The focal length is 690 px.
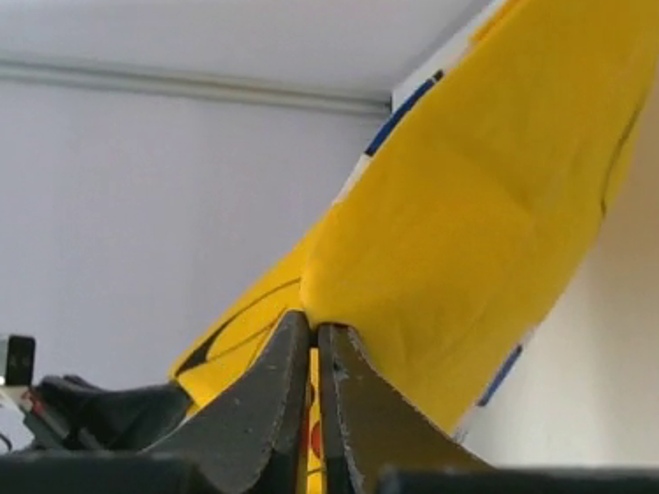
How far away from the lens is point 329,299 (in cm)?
13.8

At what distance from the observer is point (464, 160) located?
0.155 m

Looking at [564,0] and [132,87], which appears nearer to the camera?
[564,0]

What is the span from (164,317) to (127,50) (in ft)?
1.125

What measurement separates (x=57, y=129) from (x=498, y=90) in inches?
33.50

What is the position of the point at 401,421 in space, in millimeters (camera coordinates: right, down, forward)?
(9, 22, 88)

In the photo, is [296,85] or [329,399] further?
[296,85]

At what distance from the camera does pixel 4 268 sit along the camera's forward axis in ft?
2.825

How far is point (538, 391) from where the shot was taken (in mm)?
577

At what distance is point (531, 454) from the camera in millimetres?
585

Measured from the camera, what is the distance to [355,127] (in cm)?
101.5

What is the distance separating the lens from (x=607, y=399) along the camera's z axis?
0.495 meters

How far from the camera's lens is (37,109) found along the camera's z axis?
89.4 cm

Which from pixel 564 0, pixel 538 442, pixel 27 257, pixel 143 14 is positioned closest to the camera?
pixel 564 0

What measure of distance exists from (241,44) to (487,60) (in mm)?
718

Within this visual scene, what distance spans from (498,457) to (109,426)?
34.4 cm

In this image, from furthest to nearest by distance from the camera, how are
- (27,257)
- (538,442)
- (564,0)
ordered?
(27,257), (538,442), (564,0)

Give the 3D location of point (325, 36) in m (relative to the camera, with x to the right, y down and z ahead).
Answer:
(-0.004, -0.245, 0.794)

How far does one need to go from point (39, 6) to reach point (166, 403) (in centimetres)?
46.7

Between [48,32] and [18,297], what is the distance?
32.6cm

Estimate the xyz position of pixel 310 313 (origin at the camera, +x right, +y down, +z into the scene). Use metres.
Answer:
(-0.004, 0.013, 0.137)

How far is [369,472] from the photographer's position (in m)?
0.070

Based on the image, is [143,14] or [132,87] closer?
[143,14]
